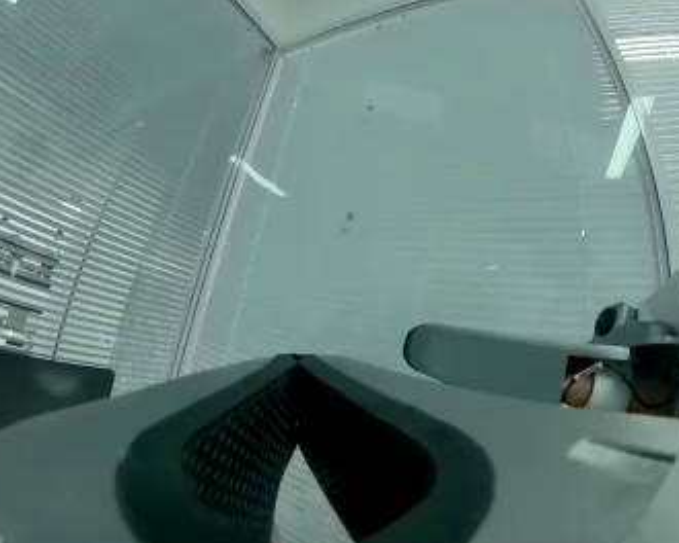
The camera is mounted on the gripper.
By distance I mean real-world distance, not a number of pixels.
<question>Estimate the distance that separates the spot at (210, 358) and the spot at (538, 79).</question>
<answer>1.142 meters</answer>
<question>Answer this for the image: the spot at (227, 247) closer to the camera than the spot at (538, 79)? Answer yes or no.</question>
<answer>no</answer>
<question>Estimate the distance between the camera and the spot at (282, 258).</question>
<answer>0.835 meters</answer>
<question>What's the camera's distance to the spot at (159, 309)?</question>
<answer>0.825 meters</answer>
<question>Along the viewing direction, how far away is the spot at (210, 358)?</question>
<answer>0.872 meters</answer>
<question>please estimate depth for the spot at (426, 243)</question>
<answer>0.660 meters</answer>
